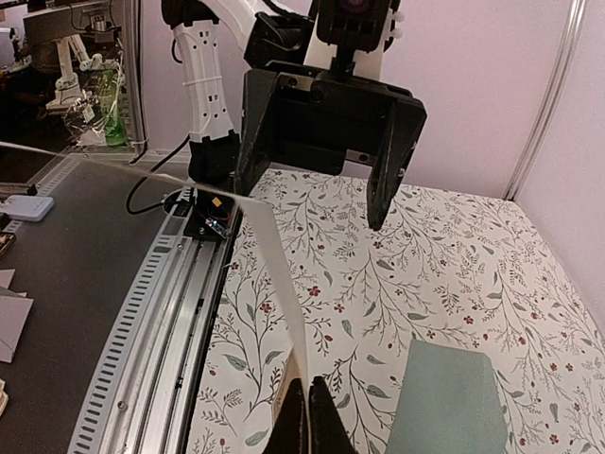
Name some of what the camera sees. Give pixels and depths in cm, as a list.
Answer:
- envelope [444,401]: 33.9 cm

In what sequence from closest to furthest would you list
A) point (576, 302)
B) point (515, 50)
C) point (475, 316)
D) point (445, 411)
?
point (445, 411)
point (475, 316)
point (576, 302)
point (515, 50)

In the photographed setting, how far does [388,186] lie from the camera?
5.84 inches

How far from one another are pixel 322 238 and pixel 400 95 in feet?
1.293

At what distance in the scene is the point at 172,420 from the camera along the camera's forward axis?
0.292 m

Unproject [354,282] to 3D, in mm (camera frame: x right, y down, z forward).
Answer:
(80, 89, 491)

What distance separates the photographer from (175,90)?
66.7 centimetres

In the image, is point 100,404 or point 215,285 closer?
point 100,404

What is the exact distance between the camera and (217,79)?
0.458m

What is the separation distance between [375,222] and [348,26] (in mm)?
110

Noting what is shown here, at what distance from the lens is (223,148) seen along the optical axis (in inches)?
19.56

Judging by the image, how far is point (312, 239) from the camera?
0.560m

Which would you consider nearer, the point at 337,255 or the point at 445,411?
the point at 445,411

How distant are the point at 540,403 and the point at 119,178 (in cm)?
90.3

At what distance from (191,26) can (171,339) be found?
0.443 m

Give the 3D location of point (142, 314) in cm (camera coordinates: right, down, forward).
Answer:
(-22.2, 12.3, 39.5)

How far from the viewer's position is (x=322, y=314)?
1.438 ft

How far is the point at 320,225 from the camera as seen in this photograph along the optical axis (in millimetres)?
592
